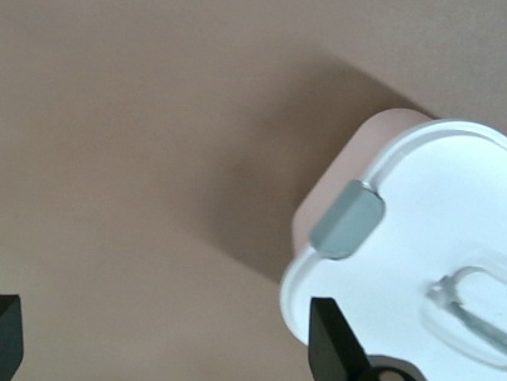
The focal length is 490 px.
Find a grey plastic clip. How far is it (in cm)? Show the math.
Position in the image: (356, 213)
Opposite edges: (322, 255), (372, 192)
Size in the image = sqrt((372 - 322)^2 + (255 - 192)^2) = 80 px
Real size ≈ 6.5 cm
Distance from the camera = focal length * real size / size in the image = 490 * 6.5 / 80 = 39.8 cm
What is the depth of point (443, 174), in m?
0.368
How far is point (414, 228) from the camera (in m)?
0.385
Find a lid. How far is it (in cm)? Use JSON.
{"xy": [467, 284], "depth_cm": 39.9}
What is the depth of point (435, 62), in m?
0.488
